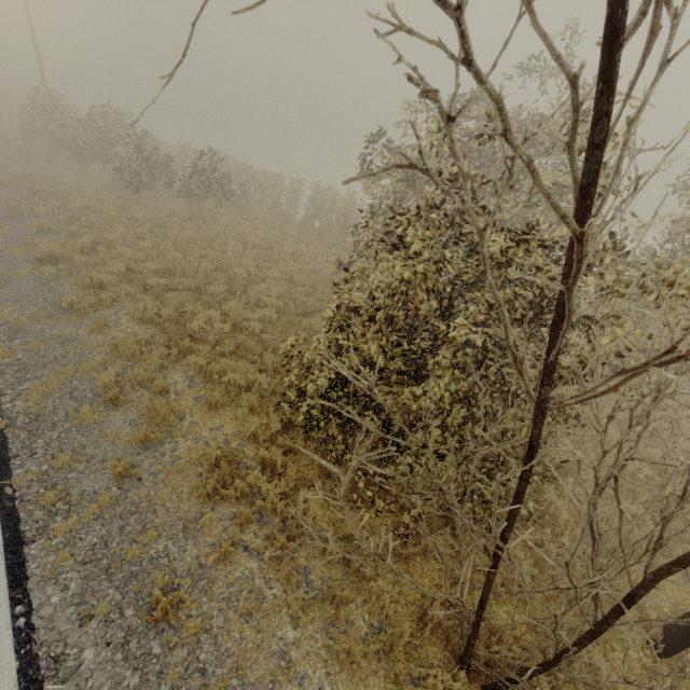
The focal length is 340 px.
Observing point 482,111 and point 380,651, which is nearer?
point 380,651

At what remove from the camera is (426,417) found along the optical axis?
223 centimetres

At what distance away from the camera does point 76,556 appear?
480 centimetres

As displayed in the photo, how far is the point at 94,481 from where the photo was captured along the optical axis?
18.9 ft

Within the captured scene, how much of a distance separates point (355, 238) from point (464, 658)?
14.9m

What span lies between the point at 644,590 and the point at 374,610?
3.43 m

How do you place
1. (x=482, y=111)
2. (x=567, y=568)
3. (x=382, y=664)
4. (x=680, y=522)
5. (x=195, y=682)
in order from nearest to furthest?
(x=567, y=568), (x=195, y=682), (x=382, y=664), (x=680, y=522), (x=482, y=111)

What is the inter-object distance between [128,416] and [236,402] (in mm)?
2088

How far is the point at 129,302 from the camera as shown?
10.2 meters

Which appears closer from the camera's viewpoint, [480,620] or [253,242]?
[480,620]

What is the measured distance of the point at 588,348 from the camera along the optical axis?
3.16 m

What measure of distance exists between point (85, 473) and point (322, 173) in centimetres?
3460

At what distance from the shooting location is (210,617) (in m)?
4.48

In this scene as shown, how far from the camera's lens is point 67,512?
17.4ft

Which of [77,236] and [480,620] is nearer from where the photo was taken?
[480,620]

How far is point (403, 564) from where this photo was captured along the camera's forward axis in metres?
5.57

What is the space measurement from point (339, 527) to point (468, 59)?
20.5 feet

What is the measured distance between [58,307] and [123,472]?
6.38 meters

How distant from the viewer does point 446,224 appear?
3498 millimetres

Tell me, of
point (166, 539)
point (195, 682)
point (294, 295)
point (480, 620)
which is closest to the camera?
point (480, 620)

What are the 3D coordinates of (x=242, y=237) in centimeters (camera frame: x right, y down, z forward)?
(-453, -472, 1516)

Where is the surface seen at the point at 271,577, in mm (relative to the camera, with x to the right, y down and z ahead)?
(-1069, 3362, 4992)
